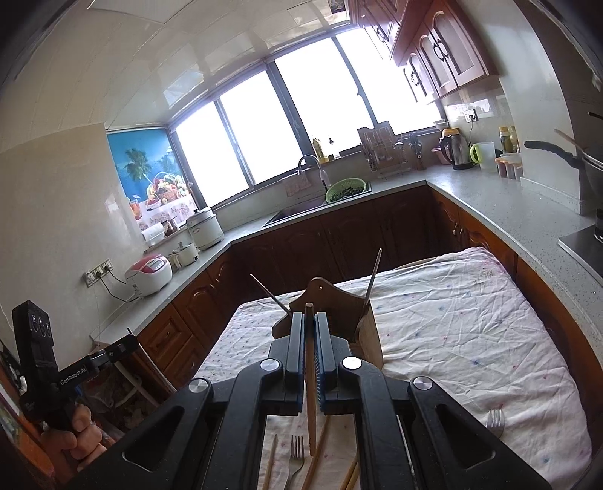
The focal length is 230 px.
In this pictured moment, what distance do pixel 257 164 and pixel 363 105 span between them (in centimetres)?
116.9

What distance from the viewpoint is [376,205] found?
1324 mm

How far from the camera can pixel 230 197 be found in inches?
90.92

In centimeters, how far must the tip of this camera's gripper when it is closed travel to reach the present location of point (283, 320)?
24.9

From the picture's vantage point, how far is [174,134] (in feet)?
6.777

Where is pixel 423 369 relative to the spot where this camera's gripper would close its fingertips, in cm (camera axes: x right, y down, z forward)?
(18.9, 14.4, 18.5)

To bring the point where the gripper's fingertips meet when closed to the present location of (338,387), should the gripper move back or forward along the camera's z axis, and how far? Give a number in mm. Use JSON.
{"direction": "back", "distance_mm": 61}

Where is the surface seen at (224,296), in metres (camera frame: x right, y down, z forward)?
(-0.559, 0.257, 1.496)

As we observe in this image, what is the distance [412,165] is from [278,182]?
1136mm

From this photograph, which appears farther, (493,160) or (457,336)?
(493,160)

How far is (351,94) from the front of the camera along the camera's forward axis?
1.648 m

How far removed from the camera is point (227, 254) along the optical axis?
162.5cm

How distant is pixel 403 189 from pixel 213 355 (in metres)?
1.257

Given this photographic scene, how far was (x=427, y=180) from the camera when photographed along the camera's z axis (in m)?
1.145

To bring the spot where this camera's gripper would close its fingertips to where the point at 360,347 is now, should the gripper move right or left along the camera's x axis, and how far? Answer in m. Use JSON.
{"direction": "right", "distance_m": 0.070}

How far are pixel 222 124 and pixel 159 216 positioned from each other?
111.7cm

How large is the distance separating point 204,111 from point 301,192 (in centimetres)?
146.3

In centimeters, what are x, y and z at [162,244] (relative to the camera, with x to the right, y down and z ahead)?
(-120.5, -12.1, 168.0)

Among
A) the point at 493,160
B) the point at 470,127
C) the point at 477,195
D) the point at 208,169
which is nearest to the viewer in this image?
the point at 477,195

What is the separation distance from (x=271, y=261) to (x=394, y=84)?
6.128 ft

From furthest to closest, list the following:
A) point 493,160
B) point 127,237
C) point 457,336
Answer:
point 127,237 > point 493,160 > point 457,336

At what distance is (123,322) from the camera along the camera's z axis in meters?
0.972

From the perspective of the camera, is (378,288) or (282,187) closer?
(378,288)

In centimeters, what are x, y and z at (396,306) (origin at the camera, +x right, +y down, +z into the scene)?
(19.9, 10.6, 48.2)

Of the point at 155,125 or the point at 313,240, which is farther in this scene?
the point at 155,125

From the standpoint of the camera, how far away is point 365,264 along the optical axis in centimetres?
152.7

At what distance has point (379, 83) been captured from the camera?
1535 mm
